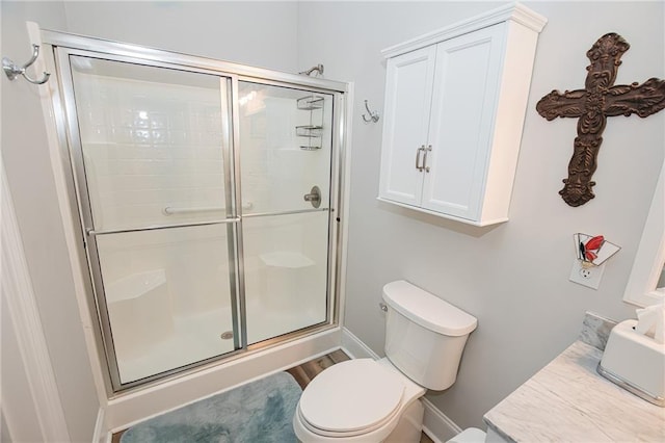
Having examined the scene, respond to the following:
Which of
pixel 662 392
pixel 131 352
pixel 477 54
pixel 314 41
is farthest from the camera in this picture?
pixel 314 41

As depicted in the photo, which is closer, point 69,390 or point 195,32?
point 69,390

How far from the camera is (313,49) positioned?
2219mm

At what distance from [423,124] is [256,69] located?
955 millimetres

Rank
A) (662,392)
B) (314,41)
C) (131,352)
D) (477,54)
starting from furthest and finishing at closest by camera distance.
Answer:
1. (314,41)
2. (131,352)
3. (477,54)
4. (662,392)

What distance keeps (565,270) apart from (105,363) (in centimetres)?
208

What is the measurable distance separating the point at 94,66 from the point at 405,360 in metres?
2.09

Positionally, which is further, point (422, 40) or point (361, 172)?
point (361, 172)

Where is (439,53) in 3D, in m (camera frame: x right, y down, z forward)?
(0.40, -0.63, 1.14)

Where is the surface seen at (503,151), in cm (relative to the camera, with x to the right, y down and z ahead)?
(60, -25, 107)

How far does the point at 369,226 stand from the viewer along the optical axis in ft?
6.19

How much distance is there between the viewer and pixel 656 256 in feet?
2.81

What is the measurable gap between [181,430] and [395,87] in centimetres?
198

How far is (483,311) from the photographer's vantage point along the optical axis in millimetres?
1306

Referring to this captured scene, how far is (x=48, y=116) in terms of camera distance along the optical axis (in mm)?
1205

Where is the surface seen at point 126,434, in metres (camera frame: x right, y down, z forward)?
(-1.04, 1.08, 1.54)

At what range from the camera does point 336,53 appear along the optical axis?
6.45 feet

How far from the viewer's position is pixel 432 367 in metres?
1.33

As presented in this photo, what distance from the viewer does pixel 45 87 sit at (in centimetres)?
118

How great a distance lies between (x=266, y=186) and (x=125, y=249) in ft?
3.36

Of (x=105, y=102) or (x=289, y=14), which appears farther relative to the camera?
(x=289, y=14)

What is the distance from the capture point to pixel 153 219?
2143 mm

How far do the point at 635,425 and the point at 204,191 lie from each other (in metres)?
2.37
